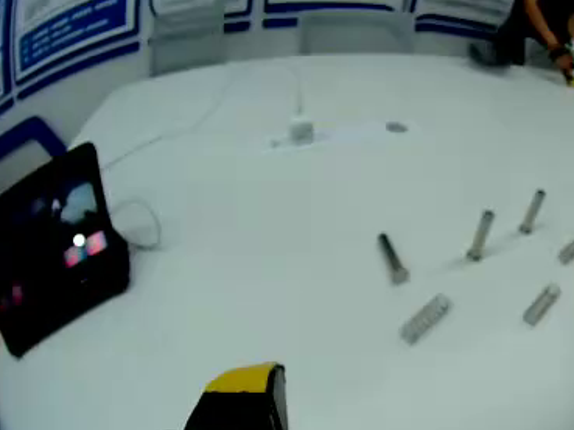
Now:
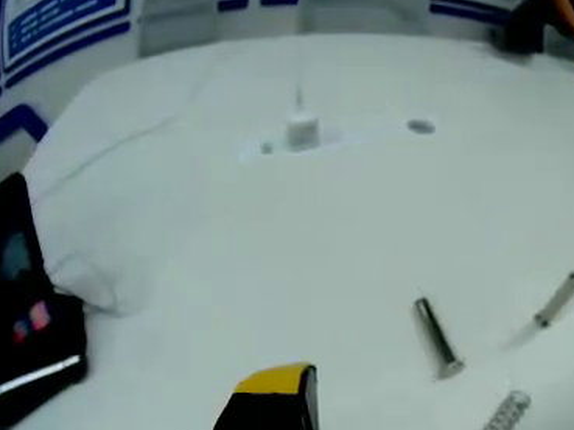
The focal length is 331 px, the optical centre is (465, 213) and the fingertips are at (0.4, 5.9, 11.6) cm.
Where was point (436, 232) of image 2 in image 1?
[401, 198]
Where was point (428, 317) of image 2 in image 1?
[386, 246]
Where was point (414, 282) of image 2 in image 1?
[380, 228]
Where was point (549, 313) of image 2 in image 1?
[478, 249]
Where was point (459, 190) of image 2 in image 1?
[425, 172]
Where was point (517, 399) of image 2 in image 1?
[441, 301]
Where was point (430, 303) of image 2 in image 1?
[389, 238]
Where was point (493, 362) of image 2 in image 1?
[429, 279]
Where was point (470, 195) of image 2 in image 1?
[433, 175]
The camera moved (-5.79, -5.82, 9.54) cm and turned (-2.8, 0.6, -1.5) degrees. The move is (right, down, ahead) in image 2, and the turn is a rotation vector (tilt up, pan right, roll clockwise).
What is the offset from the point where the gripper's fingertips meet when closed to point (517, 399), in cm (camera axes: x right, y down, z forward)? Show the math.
Match in image 1: (441, 301)
Lens distortion: too large to triangulate
Depth ≈ 19.5 cm
Right of the camera ≈ 3.4 cm
Down from the camera ≈ 12.4 cm
Offset = (right, down, depth) − fingertips = (3.4, 12.4, 19.5) − (0.4, 5.9, 11.6) = (3.0, 6.5, 7.9) cm
Between the fingers? no
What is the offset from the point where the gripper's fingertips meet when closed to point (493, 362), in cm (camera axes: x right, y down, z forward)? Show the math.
Match in image 1: (429, 279)
Lens distortion: too large to triangulate
Depth ≈ 21.6 cm
Right of the camera ≈ 2.0 cm
Down from the camera ≈ 10.4 cm
Offset = (right, down, depth) − fingertips = (2.0, 10.4, 21.6) − (0.4, 5.9, 11.6) = (1.6, 4.5, 10.0) cm
Between the fingers? no
